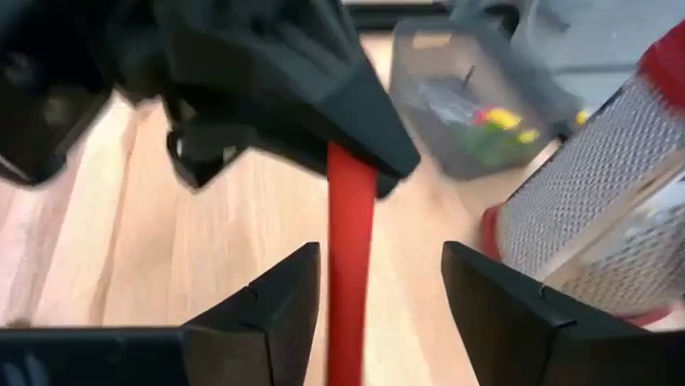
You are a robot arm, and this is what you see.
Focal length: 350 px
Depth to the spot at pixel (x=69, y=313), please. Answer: 267 millimetres
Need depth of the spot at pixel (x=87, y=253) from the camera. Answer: 298 millimetres
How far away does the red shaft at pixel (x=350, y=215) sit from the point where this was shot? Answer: 108 millimetres
